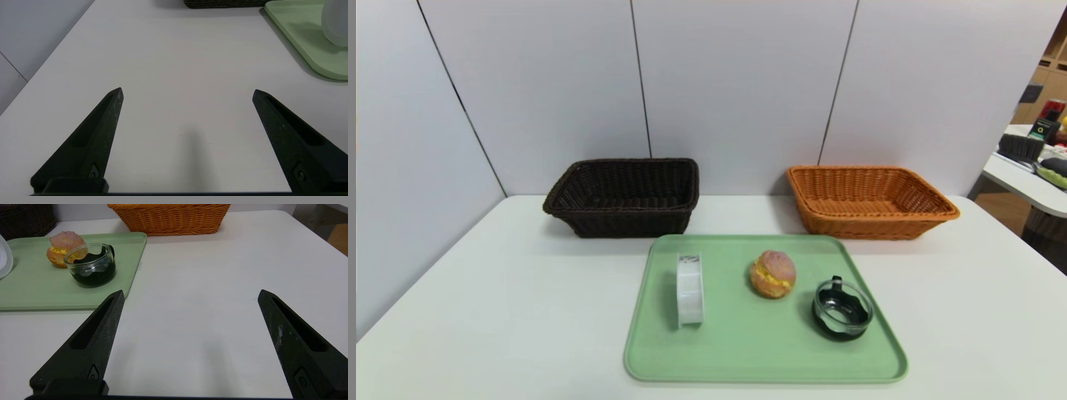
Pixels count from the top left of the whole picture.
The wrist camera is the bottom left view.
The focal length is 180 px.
- depth of pixel column 39, row 264
(in cm) No need to be exact.
- Around 38 cm
- depth of the bun near column 61, row 247
(in cm) No need to be exact.
- Around 34 cm
- depth of pixel column 31, row 263
(in cm) No need to be exact.
- Around 39 cm
- depth of pixel column 214, row 301
(in cm) No need to be exact.
- Around 27 cm
- depth of pixel column 244, row 288
(in cm) No need to be exact.
- Around 28 cm
- depth of pixel column 212, row 223
(in cm) No need to be exact.
- Around 42 cm
- What depth does the camera see pixel column 84, row 279 at? (in cm) No need to be exact.
- Around 29 cm
